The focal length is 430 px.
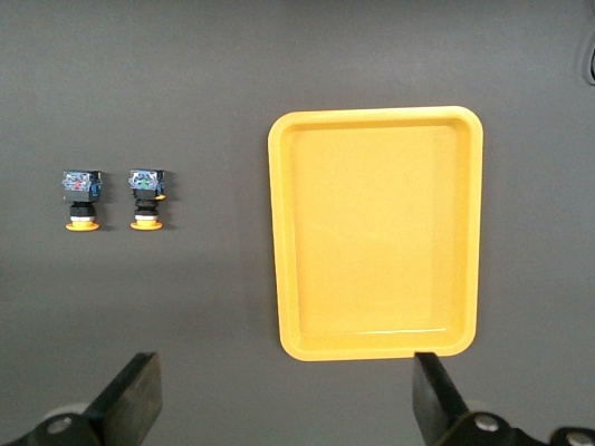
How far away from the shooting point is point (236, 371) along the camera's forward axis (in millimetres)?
637

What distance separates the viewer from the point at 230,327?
2.044 feet

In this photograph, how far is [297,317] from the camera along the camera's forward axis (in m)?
0.606

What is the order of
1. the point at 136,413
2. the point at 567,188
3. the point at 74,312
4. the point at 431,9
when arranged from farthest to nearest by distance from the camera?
1. the point at 74,312
2. the point at 567,188
3. the point at 431,9
4. the point at 136,413

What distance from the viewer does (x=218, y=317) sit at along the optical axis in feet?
2.036

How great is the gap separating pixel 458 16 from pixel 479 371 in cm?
48.8

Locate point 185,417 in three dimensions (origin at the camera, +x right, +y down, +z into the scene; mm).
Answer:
(-168, 294, 657)

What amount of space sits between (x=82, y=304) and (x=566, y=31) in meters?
0.743

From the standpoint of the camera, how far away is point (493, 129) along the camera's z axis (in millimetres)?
550

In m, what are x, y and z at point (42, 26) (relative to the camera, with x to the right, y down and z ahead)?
(-0.323, -0.250, 0.546)

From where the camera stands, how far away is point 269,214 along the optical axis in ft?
1.921

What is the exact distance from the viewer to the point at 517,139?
1.809ft

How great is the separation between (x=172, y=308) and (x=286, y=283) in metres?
0.174

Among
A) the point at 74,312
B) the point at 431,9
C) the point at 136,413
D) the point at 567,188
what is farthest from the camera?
the point at 74,312

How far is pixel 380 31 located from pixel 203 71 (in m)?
0.228

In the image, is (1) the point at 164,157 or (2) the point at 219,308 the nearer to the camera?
(1) the point at 164,157

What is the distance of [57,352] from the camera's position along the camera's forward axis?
642 mm

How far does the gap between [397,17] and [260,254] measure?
354 millimetres

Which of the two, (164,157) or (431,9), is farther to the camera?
(164,157)

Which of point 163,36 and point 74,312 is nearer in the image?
point 163,36

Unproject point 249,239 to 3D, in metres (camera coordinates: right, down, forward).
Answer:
(-0.065, 0.022, 0.594)

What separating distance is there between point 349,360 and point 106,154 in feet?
1.455

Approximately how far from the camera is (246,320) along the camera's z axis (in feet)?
2.032
